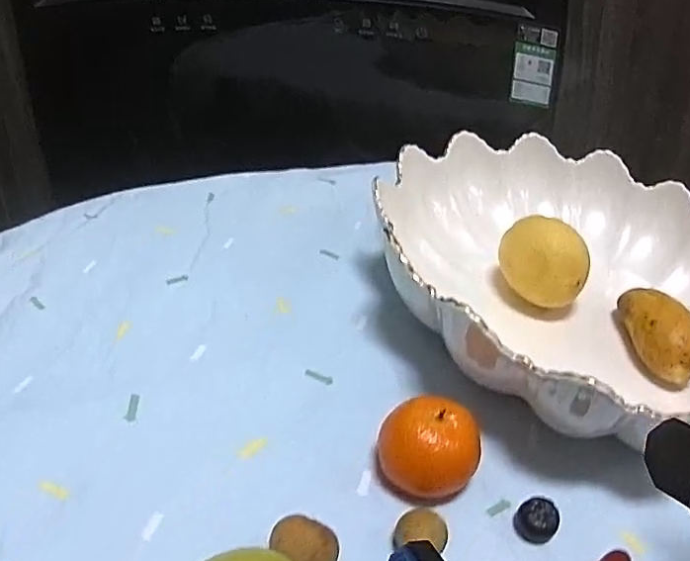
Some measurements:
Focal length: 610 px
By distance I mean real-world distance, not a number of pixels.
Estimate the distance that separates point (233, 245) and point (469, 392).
~18.9 cm.

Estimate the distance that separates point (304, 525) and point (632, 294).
~25.9 cm.

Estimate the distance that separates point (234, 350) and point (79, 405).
~8.9 cm.

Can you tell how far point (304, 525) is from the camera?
~21.5 cm.

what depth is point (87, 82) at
~62.3 cm.

